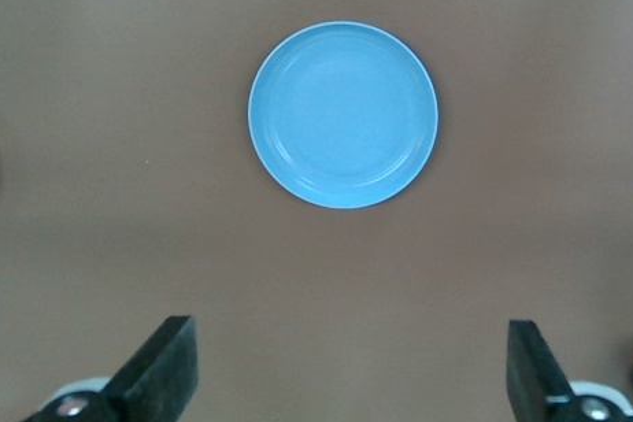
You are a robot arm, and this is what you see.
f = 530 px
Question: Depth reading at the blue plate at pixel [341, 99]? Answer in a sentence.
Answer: It's roughly 567 mm from the lens.

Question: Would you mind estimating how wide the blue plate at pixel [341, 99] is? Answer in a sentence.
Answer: I'd put it at 200 mm.

